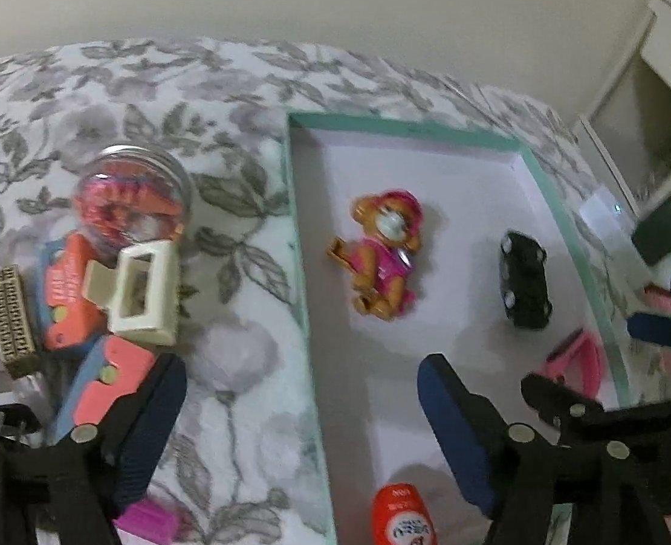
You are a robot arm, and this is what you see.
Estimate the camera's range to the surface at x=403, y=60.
about 40.3 centimetres
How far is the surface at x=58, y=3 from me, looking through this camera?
about 26.8 centimetres
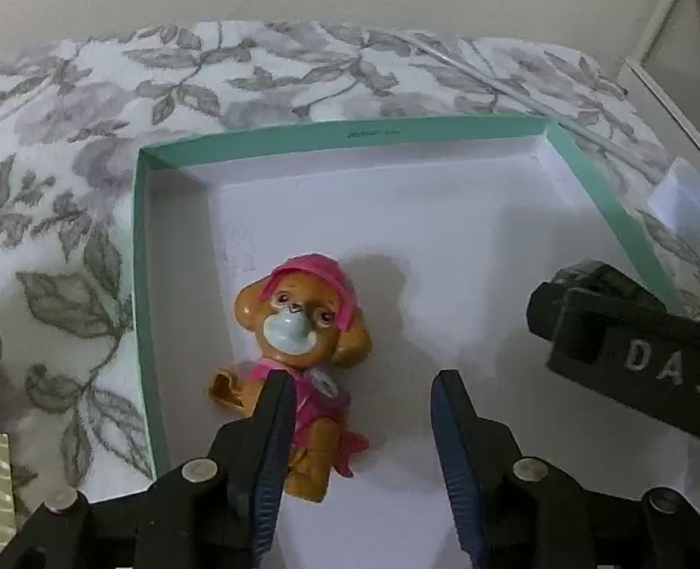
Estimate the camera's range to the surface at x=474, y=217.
about 23.3 centimetres
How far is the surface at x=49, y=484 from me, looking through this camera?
about 13.6 centimetres
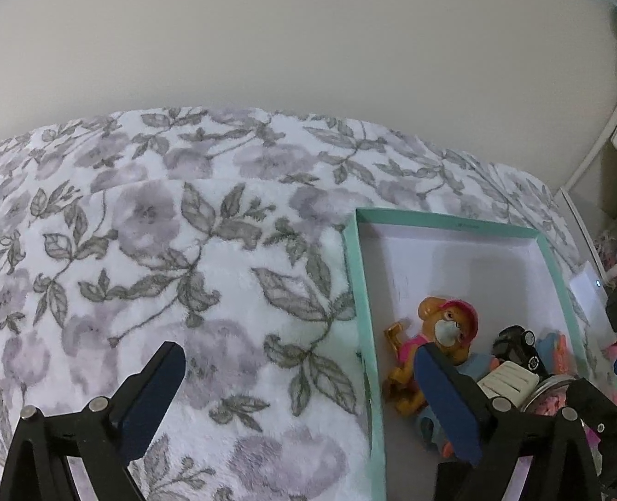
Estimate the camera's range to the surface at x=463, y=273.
about 22.0 centimetres
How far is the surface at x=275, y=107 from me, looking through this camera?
about 32.8 centimetres
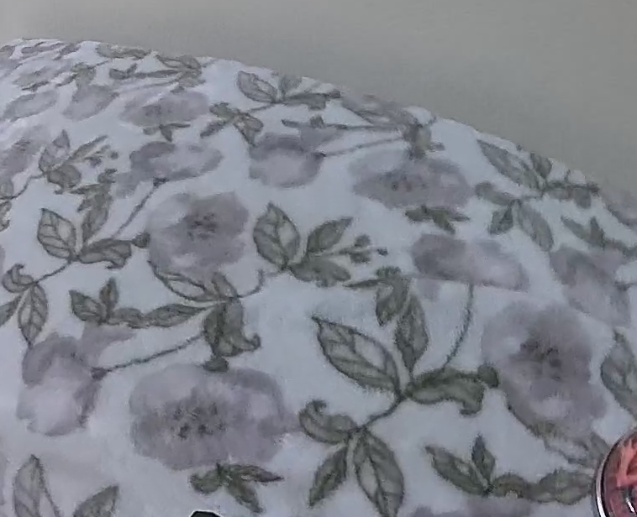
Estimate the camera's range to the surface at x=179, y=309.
about 26.6 centimetres
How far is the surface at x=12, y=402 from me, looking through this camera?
about 22.9 centimetres
